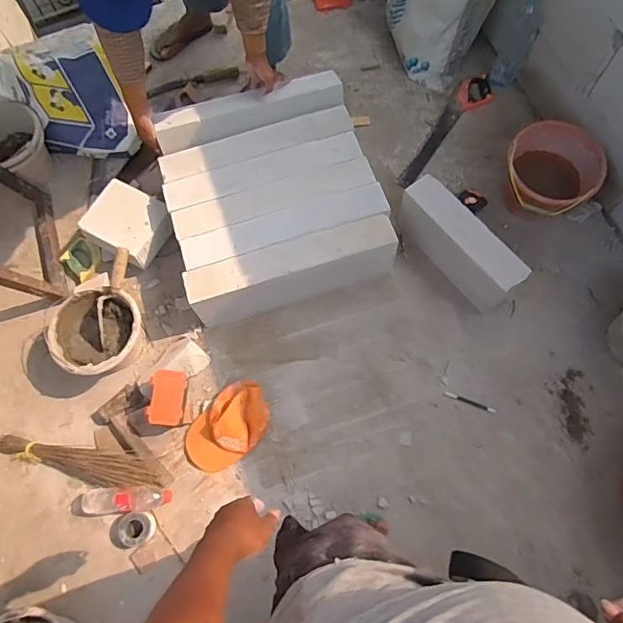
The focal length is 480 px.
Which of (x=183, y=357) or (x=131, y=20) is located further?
(x=183, y=357)

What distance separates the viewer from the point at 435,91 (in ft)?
5.979

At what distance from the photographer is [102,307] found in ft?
4.471

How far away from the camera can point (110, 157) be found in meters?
1.684

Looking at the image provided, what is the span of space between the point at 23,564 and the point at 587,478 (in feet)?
5.134

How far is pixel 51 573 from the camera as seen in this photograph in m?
1.328

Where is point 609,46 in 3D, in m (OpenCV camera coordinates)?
(0.875, -0.776, 1.404)

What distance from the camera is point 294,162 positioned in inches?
58.31

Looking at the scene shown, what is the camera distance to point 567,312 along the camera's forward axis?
4.953 ft

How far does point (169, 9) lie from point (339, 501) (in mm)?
2047

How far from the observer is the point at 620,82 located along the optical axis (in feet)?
4.612

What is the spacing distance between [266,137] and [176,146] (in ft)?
0.944

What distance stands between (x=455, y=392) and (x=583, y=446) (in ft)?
1.269

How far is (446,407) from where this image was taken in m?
1.400

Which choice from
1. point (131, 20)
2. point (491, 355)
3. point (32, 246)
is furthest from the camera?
point (32, 246)

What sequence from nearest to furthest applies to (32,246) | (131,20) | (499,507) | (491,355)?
(131,20) → (499,507) → (491,355) → (32,246)

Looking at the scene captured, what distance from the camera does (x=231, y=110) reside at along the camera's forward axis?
153.1cm

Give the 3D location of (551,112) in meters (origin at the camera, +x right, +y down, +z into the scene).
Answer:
(0.862, -0.717, 1.724)

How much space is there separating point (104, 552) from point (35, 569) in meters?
0.206

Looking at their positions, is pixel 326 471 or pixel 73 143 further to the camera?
pixel 73 143

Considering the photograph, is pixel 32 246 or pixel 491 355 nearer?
pixel 491 355

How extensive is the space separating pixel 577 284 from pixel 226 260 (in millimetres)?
1122

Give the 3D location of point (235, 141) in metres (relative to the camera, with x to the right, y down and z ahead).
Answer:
(-0.237, -0.531, 1.492)
